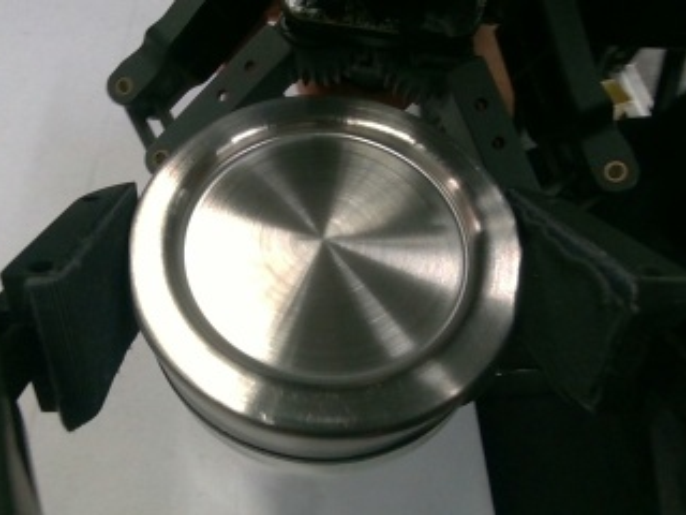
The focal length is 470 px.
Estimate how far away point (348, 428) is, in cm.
7.0
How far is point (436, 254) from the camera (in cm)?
8.4
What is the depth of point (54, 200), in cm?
26.1
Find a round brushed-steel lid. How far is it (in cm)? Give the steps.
Position in the image: (324, 245)
Edges: (133, 278), (515, 278)
Apparent size = 515 - 133 = 382 px
True size: about 6.7 cm
Distance from the camera = focal length * true size / apparent size = 470 * 6.7 / 382 = 8.2 cm
